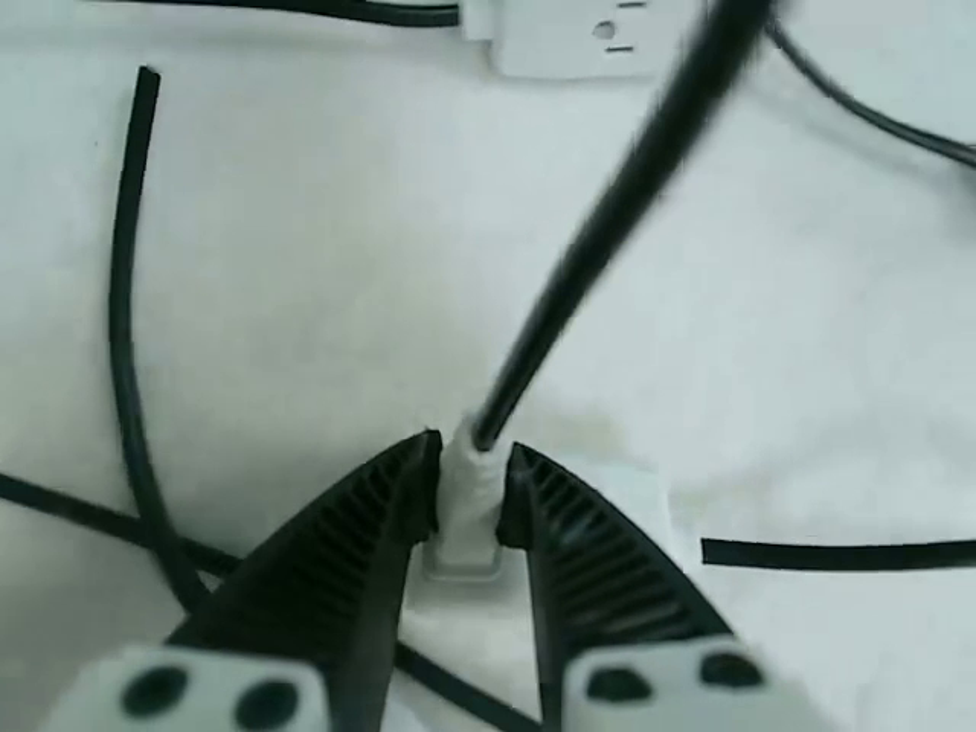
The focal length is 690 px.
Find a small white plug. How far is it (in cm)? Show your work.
Position in the image: (462, 552)
Edges: (436, 497), (500, 502)
Apparent size = √((500 − 436)² + (502 − 497)²) = 64 px
Actual size ≈ 1.2 cm
Distance = focal length × actual size ÷ apparent size = 690 × 1.2 ÷ 64 = 12.9 cm
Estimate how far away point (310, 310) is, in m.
0.162
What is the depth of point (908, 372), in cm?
17.8
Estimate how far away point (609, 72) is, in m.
0.183
